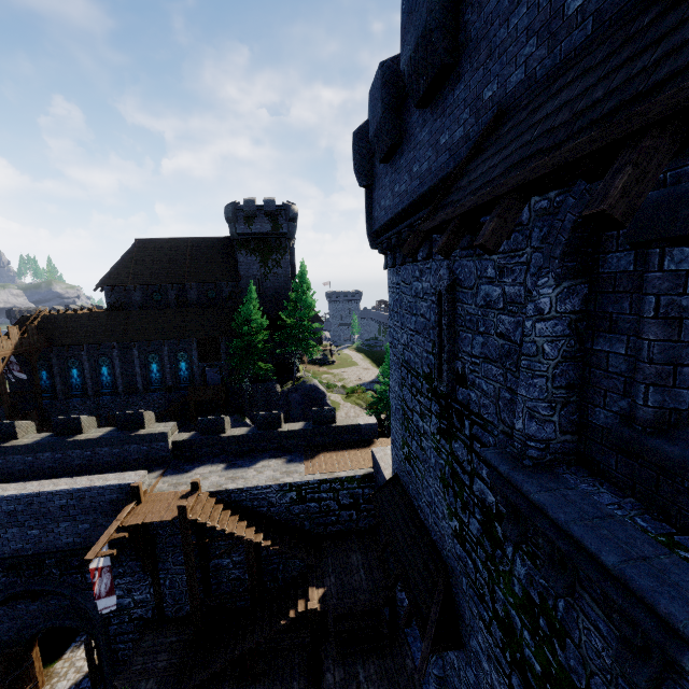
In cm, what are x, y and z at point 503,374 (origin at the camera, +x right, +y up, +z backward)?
(252, -47, -547)

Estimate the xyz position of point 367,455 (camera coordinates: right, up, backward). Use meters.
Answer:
(1.18, -5.69, -17.58)

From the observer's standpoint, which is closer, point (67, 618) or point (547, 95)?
point (547, 95)

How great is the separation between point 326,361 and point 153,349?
44706mm

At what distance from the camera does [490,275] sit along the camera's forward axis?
18.6 ft

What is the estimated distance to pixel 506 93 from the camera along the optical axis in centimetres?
434

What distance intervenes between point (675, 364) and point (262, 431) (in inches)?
699

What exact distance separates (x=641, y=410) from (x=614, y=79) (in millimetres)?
3082

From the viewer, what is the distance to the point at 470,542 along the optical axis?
22.8ft

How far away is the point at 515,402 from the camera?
5211 mm

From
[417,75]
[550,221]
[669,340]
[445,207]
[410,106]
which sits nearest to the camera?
[669,340]

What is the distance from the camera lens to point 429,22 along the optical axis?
211 inches

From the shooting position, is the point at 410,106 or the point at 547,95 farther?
the point at 410,106

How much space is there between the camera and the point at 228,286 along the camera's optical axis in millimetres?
40156

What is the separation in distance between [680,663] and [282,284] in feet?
134

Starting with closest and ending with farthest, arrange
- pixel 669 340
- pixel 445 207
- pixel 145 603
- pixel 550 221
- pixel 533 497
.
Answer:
1. pixel 669 340
2. pixel 533 497
3. pixel 550 221
4. pixel 445 207
5. pixel 145 603

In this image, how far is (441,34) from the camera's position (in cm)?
538

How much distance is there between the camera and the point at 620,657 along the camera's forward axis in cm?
337

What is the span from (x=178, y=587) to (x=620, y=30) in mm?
20905

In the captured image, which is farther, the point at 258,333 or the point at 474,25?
the point at 258,333

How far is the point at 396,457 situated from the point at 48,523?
46.7 ft

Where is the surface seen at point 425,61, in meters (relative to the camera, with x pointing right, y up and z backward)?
(1.37, 4.77, -5.81)

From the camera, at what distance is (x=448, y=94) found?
5.89m
